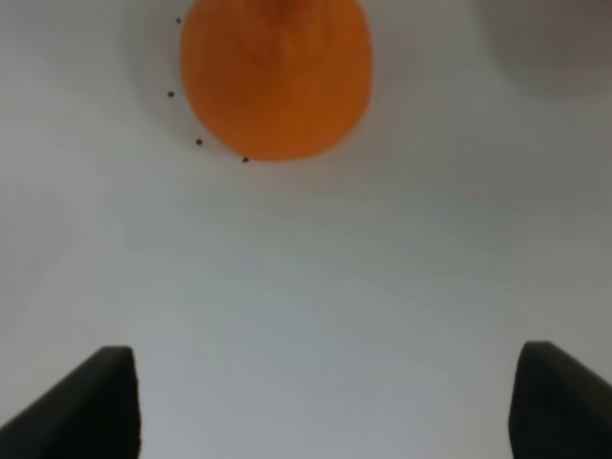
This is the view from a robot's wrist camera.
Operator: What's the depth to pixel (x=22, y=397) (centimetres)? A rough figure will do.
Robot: Approximately 30 centimetres.
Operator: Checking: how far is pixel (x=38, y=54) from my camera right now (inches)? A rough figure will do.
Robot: Pixel (x=38, y=54) sits about 12 inches away.
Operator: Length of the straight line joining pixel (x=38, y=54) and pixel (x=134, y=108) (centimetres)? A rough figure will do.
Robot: They're about 5 centimetres apart.
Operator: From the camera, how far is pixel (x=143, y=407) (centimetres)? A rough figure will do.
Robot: The camera is 29 centimetres from pixel (x=143, y=407).
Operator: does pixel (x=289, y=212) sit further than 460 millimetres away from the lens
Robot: no
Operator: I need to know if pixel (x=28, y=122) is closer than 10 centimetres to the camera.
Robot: no
